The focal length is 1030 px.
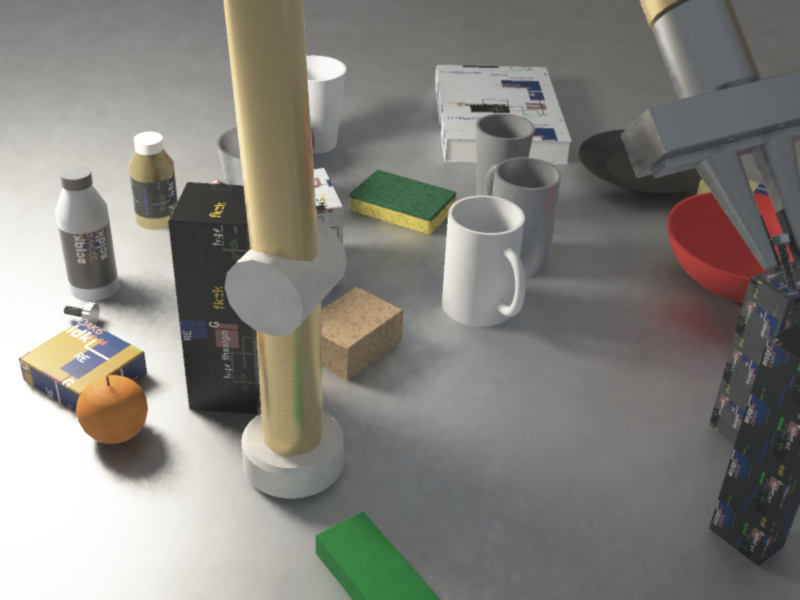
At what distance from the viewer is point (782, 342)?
0.732 m

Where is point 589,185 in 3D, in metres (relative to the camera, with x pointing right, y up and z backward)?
(0.241, 0.145, -1.311)

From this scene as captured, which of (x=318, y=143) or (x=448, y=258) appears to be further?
(x=318, y=143)

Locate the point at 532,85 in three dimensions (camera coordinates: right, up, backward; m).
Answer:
(0.189, 0.306, -1.475)

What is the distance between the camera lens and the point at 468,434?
930mm

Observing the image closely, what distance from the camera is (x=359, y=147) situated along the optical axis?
1.373 metres

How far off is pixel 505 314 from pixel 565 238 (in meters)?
0.211

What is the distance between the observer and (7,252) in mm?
1141

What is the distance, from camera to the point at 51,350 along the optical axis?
961 millimetres

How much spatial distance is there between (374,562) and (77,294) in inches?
18.76

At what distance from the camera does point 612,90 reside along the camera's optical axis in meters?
1.552

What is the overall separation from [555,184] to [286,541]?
481mm

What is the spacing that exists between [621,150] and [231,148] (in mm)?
524

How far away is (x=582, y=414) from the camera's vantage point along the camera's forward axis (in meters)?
0.957

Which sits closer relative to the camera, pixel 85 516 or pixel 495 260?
pixel 85 516

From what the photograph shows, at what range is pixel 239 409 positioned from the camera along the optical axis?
938 mm

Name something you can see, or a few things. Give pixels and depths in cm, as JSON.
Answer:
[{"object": "book", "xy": [494, 95], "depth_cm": 144.2}, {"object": "bolt", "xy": [785, 261], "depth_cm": 60.3}]

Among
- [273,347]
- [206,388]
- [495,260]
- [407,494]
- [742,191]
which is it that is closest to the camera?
[742,191]
